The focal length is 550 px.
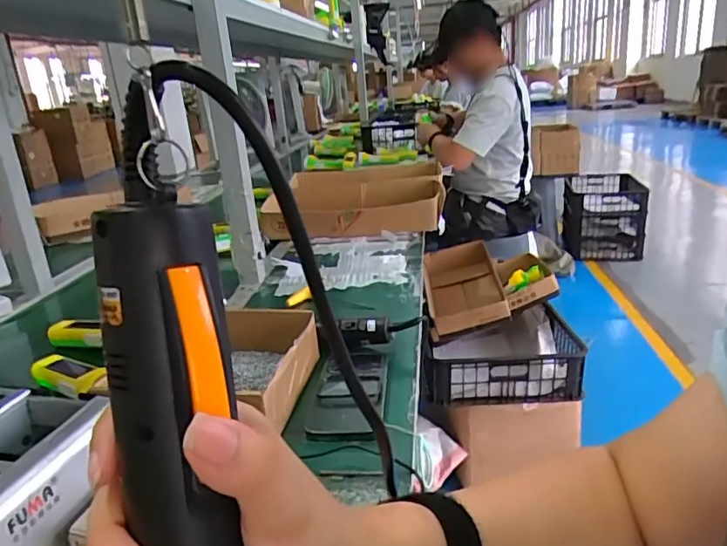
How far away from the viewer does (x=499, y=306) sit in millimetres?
1423

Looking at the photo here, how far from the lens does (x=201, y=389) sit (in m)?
0.172

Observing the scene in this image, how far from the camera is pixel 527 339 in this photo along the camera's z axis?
164.0 cm

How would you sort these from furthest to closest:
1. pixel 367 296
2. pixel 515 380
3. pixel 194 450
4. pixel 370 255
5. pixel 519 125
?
pixel 519 125
pixel 515 380
pixel 370 255
pixel 367 296
pixel 194 450

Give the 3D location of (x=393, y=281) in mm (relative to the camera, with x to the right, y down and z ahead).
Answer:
(52, 14, 957)

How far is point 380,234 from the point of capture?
47.25 inches

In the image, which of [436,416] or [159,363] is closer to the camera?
[159,363]

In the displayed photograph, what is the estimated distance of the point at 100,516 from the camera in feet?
0.610

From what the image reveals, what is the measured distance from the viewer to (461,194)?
1891mm

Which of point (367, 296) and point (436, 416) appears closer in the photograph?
point (367, 296)

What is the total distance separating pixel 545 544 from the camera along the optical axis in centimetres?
27.8

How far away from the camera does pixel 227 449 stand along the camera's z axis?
16.3 centimetres

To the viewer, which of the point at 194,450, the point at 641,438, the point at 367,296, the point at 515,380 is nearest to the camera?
the point at 194,450

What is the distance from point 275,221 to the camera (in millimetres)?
1198

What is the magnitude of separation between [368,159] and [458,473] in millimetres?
1167

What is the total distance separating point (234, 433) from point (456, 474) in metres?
1.390

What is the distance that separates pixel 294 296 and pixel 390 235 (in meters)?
0.344

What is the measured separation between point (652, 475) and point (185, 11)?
87.3cm

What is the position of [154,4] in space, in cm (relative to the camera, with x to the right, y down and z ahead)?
(-33.3, -42.8, 87.9)

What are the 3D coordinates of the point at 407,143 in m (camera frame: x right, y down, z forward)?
(0.181, -0.533, 2.270)

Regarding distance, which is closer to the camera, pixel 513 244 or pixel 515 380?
pixel 515 380

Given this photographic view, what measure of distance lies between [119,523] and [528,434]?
4.406 ft

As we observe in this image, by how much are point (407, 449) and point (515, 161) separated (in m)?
1.510
